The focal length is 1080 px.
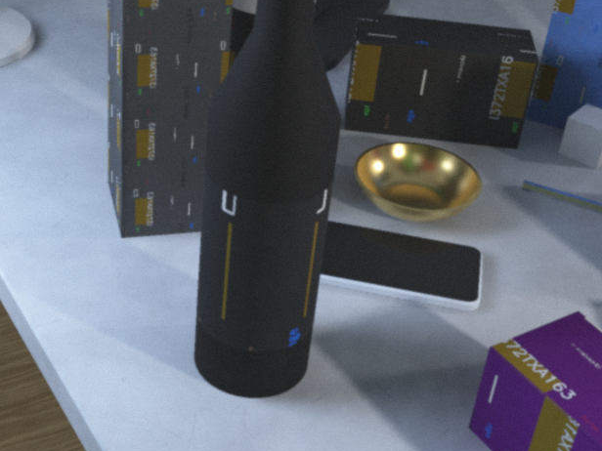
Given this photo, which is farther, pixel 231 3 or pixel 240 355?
pixel 231 3

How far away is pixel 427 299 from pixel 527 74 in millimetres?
263

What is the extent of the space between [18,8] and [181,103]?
0.444m

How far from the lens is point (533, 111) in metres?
1.024

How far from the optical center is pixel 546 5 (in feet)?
4.152

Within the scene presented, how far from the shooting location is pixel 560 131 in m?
1.019

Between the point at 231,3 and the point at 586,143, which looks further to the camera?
the point at 586,143

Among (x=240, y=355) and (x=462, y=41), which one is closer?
(x=240, y=355)

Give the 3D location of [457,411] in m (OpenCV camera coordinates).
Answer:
(0.101, 0.119, 0.698)

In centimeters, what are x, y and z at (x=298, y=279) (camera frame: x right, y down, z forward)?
(-0.1, 3.2, 64.3)

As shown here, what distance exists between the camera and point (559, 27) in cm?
97.3

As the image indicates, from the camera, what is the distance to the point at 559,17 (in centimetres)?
96.8

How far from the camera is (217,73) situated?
75.4 centimetres

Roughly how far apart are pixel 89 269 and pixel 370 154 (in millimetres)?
260

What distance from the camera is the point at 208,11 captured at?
0.724 m

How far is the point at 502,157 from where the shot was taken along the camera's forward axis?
968mm

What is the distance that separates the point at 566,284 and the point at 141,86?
0.350 metres
